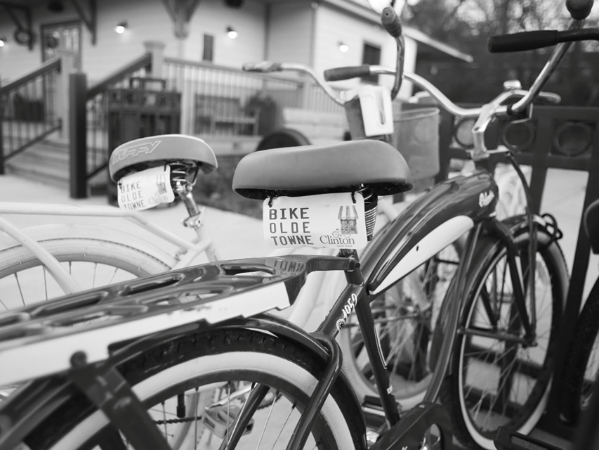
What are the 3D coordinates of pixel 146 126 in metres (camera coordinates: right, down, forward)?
(-1.73, -1.11, 5.20)

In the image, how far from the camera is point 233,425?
90 cm

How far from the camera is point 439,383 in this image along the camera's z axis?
148 centimetres

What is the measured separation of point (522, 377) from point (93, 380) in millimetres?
2333

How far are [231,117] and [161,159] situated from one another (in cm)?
702

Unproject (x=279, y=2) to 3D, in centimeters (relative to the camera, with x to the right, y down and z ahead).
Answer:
(-47, -532, 1108)

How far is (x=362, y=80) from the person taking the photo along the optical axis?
1309cm

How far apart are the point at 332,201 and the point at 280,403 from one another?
0.75 m

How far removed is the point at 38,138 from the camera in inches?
260

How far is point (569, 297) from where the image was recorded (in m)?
1.89

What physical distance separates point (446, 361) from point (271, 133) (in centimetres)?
508

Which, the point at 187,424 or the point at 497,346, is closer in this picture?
the point at 187,424

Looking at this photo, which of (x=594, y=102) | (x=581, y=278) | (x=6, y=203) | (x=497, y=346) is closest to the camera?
(x=6, y=203)

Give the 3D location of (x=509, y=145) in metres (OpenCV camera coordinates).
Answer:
(0.90, -0.34, 2.01)

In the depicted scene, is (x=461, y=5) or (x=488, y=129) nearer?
(x=488, y=129)

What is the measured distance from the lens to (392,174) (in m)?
0.95

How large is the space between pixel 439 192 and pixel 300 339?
81 cm

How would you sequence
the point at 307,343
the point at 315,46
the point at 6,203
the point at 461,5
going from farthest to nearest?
the point at 461,5, the point at 315,46, the point at 6,203, the point at 307,343

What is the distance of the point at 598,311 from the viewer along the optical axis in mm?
1664

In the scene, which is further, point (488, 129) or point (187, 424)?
point (488, 129)

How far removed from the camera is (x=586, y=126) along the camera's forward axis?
72.0 inches

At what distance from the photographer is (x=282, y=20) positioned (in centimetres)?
1127

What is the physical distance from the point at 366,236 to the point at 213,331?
1.44 ft
